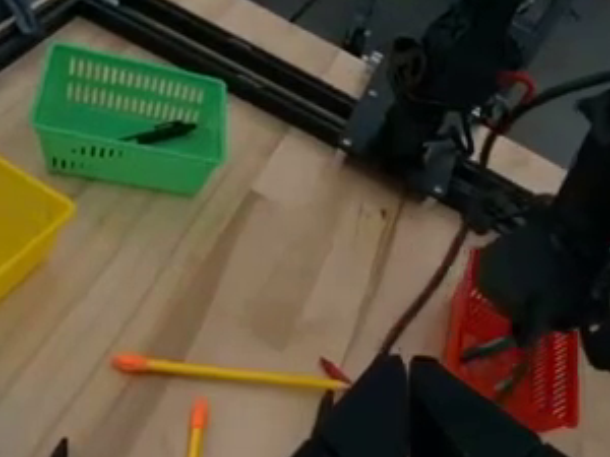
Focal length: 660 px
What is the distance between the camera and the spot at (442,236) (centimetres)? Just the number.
68.4
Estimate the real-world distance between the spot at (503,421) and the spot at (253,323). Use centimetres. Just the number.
46.3
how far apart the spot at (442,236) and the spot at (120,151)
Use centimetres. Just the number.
32.8
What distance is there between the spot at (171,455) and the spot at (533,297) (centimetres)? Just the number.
26.4
